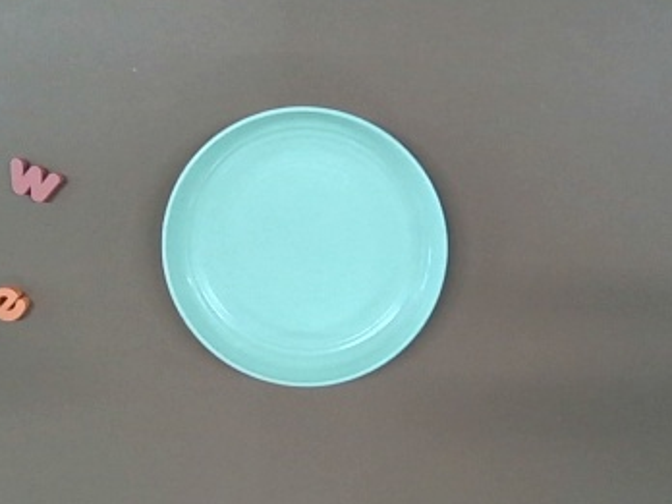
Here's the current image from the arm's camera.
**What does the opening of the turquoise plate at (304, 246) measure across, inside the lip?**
0.188 m.

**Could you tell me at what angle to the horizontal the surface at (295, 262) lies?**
1 degree.

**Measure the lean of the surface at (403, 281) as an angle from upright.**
70 degrees.

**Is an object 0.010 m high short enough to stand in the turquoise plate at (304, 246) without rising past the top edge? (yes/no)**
Yes.

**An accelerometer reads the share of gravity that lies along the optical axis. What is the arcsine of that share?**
79 degrees.

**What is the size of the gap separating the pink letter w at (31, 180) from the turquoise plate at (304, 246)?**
0.081 m.

